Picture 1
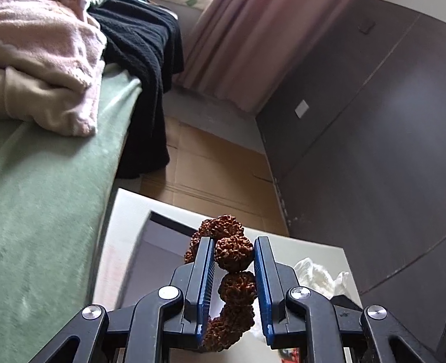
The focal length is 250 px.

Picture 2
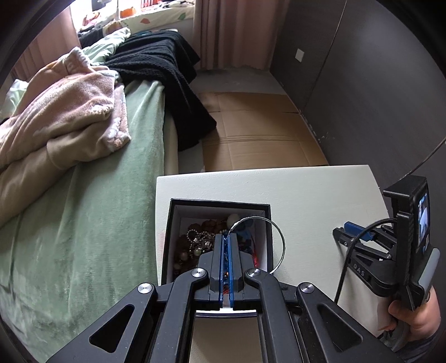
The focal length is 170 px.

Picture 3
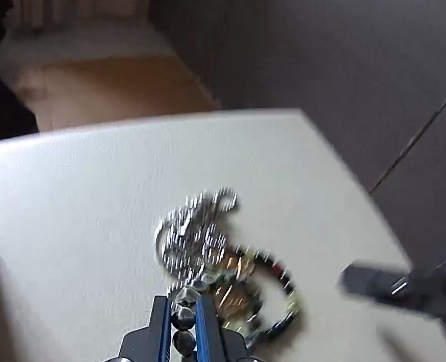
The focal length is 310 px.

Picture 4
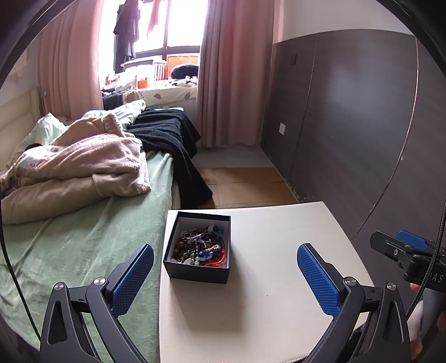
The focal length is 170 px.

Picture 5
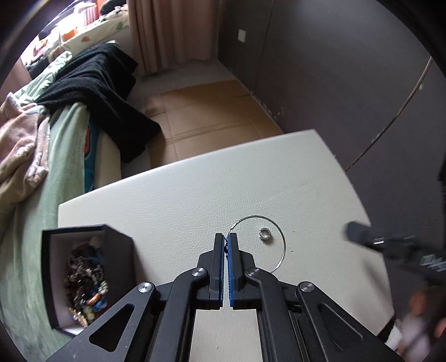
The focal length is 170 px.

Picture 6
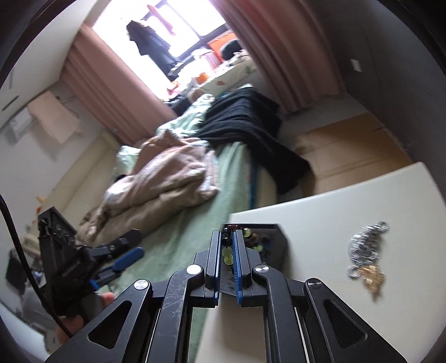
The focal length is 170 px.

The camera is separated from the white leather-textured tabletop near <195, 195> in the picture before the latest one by 19 cm.
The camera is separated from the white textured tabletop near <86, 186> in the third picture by 19 cm.
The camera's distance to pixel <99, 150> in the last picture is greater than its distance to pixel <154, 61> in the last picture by 30 cm.
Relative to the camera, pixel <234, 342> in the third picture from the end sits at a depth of 19 cm.
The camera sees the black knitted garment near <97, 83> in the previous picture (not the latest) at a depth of 37 cm.
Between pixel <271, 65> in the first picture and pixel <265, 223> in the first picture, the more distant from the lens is pixel <271, 65> in the first picture.
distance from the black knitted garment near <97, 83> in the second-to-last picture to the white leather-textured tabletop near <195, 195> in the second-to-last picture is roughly 57 cm
